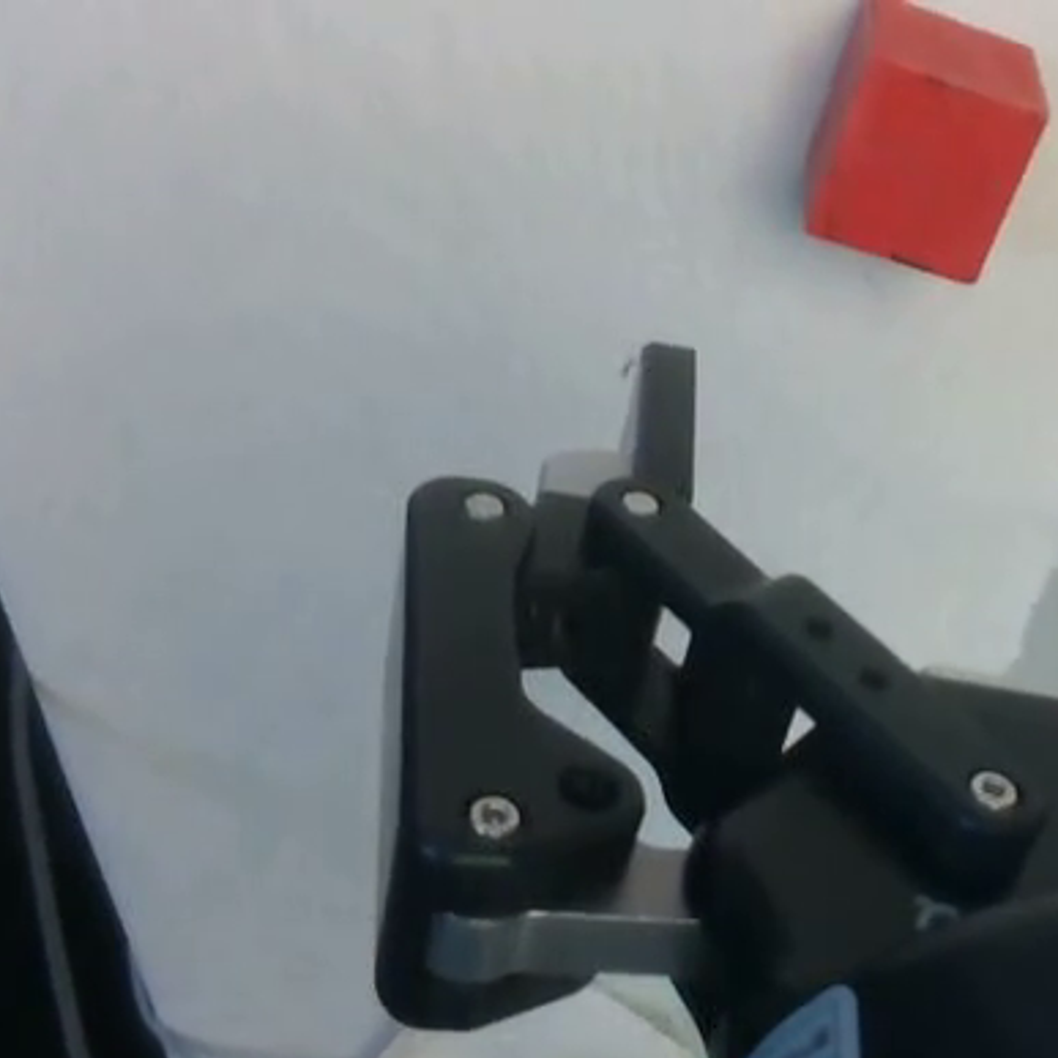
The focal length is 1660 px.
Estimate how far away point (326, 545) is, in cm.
56.9
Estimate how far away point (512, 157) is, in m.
0.481
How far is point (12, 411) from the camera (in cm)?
53.8
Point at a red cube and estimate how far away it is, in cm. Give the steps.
Position in the image: (922, 140)
Endpoints: (825, 106), (1024, 175)
Size in the image = √((1024 − 825)² + (175 − 106)²) = 211 px
Real size ≈ 5.8 cm
Distance from the camera = focal length × real size ÷ size in the image = 1660 × 5.8 ÷ 211 = 45.6 cm
